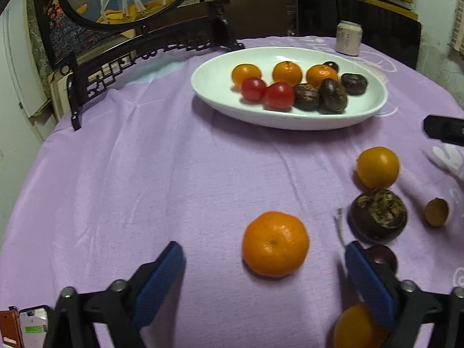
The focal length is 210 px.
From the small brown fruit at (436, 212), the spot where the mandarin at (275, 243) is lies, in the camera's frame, 0.132 metres left, 0.008 metres down and 0.018 metres back.
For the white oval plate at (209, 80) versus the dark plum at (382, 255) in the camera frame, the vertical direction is up.
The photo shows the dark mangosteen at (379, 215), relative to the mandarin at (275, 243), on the right.
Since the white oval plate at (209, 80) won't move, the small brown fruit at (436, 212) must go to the left in the image to meet it.
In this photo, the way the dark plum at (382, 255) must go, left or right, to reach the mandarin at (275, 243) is left.
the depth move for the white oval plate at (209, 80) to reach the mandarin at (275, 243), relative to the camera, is closer
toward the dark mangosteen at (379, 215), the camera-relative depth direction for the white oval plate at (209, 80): closer
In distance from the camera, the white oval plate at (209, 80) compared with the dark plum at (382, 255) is farther.
